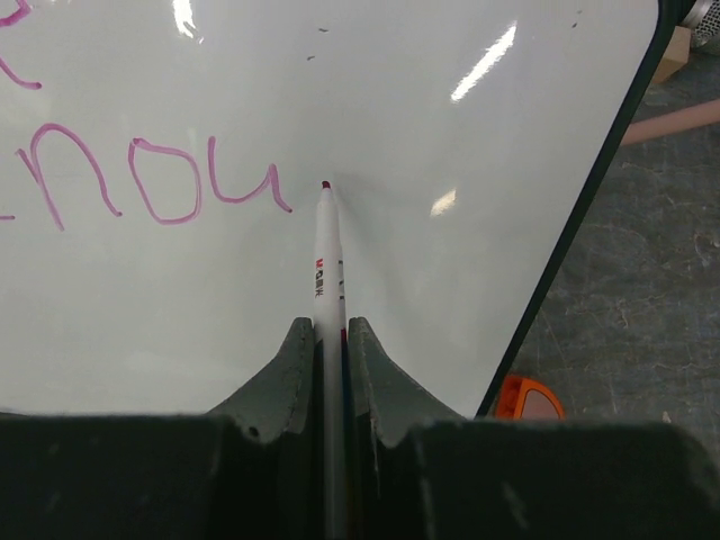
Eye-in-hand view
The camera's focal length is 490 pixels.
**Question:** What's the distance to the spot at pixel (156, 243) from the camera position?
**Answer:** About 22.3 centimetres

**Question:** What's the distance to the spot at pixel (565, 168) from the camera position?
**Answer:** About 19.4 centimetres

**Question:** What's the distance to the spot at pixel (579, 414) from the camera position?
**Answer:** About 37.0 centimetres

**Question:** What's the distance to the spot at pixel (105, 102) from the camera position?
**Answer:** About 18.4 centimetres

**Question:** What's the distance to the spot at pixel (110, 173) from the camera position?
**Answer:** About 20.2 centimetres

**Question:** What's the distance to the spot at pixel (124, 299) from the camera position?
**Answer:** About 24.4 centimetres

